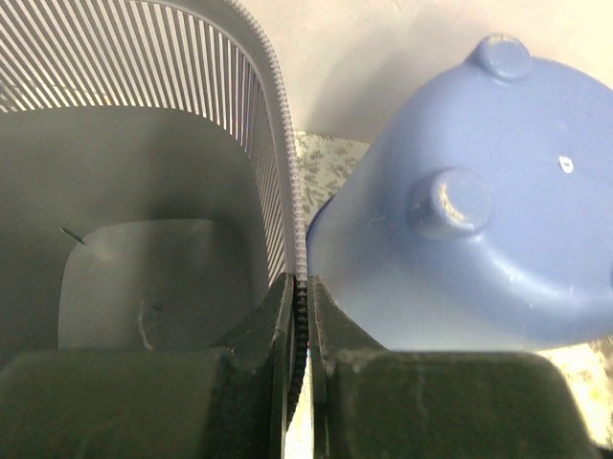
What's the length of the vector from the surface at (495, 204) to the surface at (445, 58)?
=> 9.4 inches.
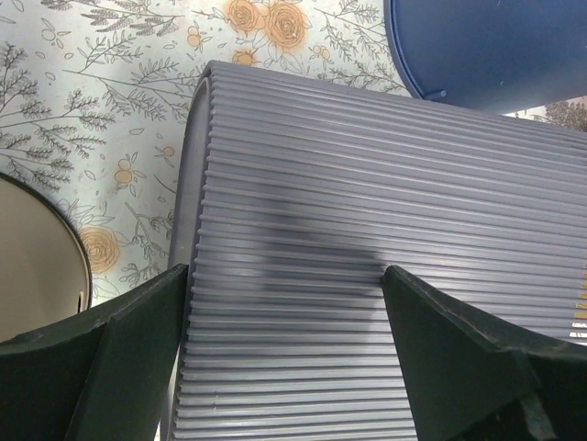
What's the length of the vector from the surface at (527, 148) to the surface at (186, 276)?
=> 6.9 inches.
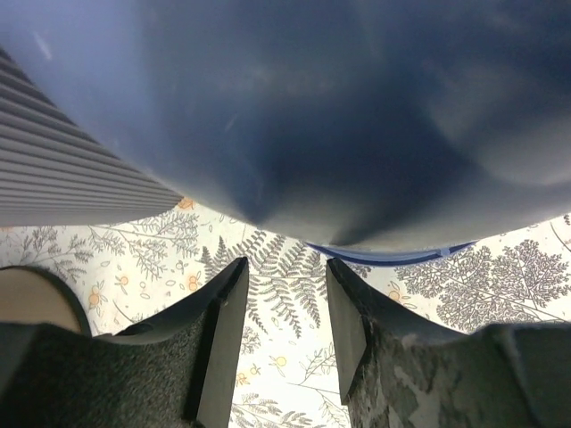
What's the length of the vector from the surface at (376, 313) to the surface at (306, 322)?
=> 8.7 inches.
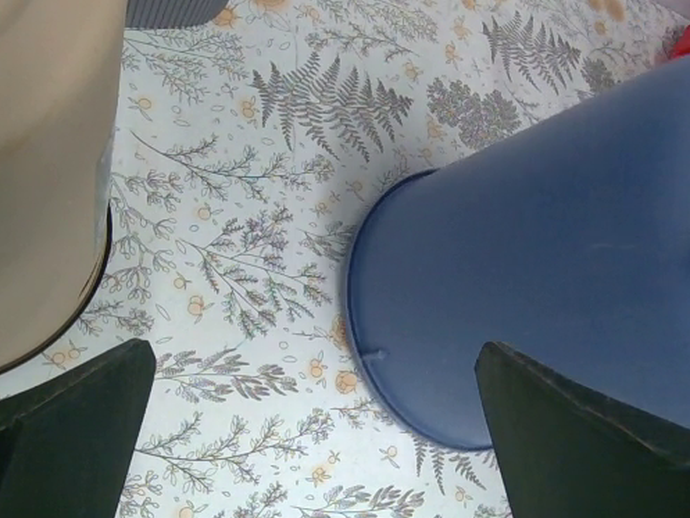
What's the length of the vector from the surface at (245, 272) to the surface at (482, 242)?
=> 6.9 inches.
